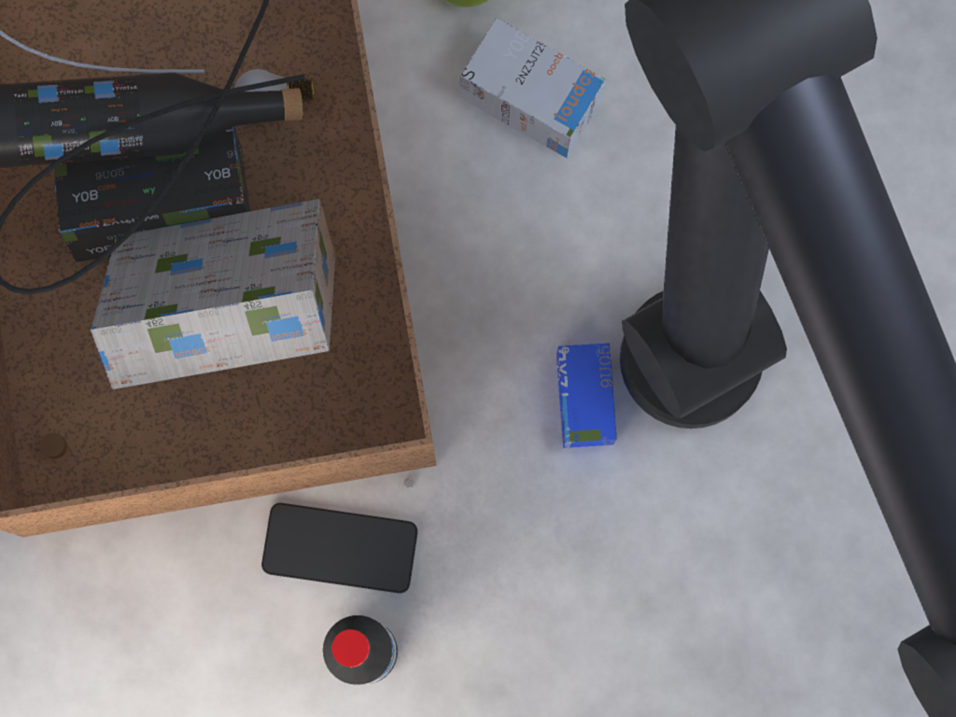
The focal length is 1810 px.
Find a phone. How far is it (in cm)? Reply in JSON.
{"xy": [340, 548], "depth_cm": 171.7}
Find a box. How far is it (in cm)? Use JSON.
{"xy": [217, 295], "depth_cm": 158.4}
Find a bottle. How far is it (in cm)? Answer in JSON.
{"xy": [359, 650], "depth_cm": 148.1}
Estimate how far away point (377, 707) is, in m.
1.700
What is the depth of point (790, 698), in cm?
170.3
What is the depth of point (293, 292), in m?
1.563
